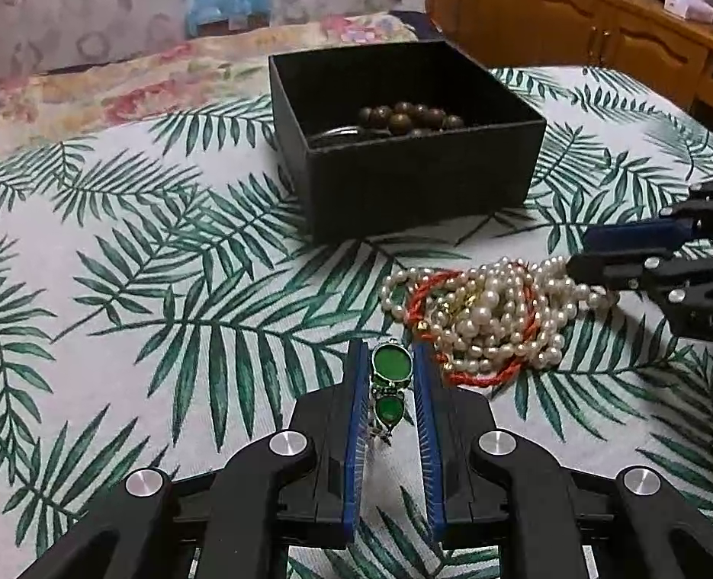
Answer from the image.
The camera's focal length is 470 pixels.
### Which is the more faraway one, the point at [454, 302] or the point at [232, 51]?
The point at [232, 51]

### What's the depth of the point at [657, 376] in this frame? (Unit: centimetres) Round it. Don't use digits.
Eighteen centimetres

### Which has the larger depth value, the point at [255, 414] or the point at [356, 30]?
The point at [356, 30]

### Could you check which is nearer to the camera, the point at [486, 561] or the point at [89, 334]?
The point at [486, 561]

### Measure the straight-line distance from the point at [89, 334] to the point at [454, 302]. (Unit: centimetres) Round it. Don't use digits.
Seventeen centimetres

